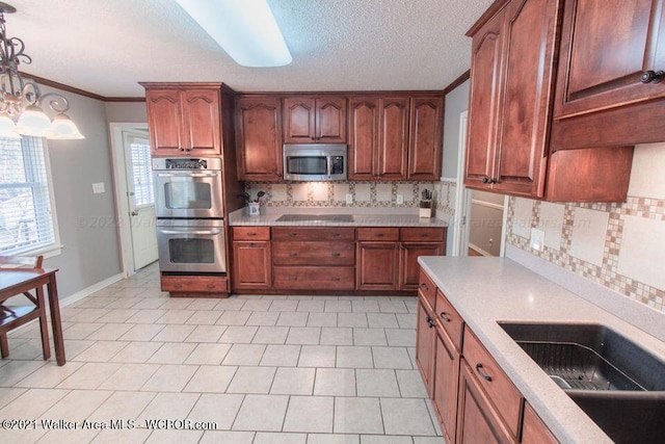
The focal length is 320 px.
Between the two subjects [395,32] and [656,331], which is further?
[395,32]

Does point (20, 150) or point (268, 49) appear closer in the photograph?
point (268, 49)

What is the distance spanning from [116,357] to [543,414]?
9.47 ft

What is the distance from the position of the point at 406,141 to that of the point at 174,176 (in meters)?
2.63

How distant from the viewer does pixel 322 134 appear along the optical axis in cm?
374

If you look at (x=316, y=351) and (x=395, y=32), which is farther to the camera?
(x=316, y=351)

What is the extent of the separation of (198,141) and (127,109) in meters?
1.37

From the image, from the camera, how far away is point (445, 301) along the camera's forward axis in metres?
1.64

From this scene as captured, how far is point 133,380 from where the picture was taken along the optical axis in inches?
89.2

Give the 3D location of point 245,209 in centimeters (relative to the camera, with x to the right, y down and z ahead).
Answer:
(-113, -16, 416)

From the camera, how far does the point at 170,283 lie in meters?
3.69

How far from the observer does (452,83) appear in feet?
10.7

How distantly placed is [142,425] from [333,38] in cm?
270

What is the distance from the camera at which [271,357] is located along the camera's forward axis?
99.8 inches

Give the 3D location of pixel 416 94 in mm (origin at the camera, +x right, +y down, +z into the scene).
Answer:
(944, -1443, 3619)

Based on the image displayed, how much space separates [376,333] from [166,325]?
199 cm

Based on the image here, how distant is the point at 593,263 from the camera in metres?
1.44

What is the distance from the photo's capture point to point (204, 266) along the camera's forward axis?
3.65 metres

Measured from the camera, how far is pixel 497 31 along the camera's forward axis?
162cm

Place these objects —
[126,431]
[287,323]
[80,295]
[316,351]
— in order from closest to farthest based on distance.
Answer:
[126,431], [316,351], [287,323], [80,295]

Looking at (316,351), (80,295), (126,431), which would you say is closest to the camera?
(126,431)

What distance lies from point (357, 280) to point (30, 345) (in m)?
3.03

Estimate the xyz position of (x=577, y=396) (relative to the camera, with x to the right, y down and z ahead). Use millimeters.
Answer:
(682, 486, 893)
